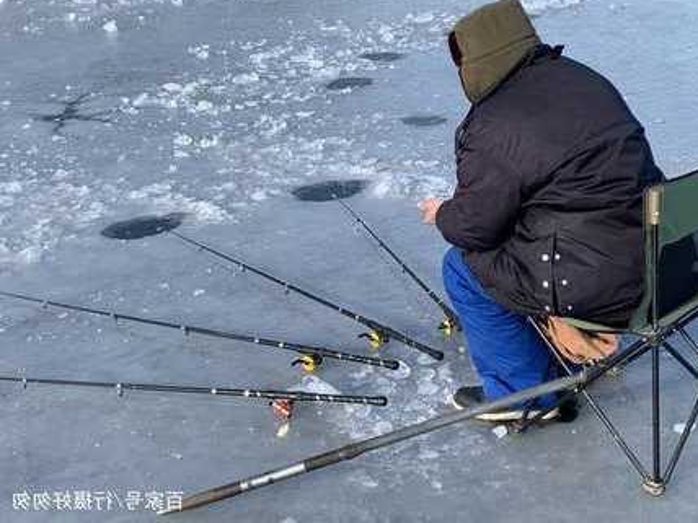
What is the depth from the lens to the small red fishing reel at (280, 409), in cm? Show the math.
Opposite edges: (269, 402), (294, 402)
Physical span parallel to the image plane ≈ 7.7 cm
Apparent span = 294 - 269 = 25 px
Focal length ≈ 1040 px
Distance from the camera = focal length · physical span / apparent span = 1040 · 7.7 / 25 = 320.3 cm
